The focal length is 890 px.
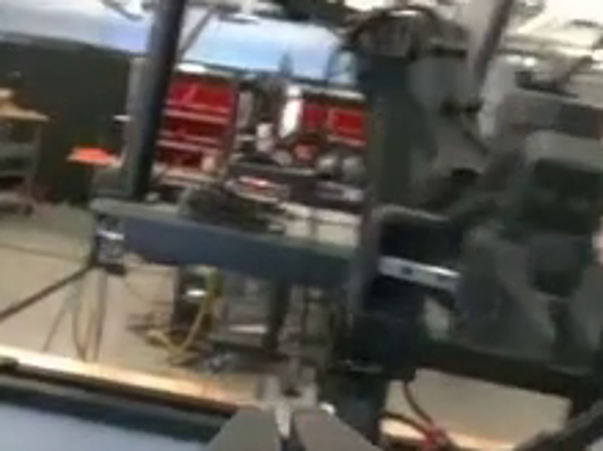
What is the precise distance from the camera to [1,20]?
516.9 cm

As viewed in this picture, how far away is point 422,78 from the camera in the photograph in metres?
0.709

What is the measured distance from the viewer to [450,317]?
1.631 ft

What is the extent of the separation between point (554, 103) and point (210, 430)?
430 mm

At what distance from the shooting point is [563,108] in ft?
1.755

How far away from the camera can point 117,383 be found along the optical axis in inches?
33.73

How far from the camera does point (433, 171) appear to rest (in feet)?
2.192

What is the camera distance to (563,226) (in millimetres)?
491

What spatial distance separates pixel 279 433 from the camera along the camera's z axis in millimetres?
97

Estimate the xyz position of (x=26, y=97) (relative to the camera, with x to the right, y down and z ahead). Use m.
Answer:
(-1.679, -0.778, 5.337)

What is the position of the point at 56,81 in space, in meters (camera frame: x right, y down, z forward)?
(-1.487, -0.871, 5.331)

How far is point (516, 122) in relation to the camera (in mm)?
541

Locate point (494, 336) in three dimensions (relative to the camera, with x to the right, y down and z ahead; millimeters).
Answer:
(96, 57, 461)
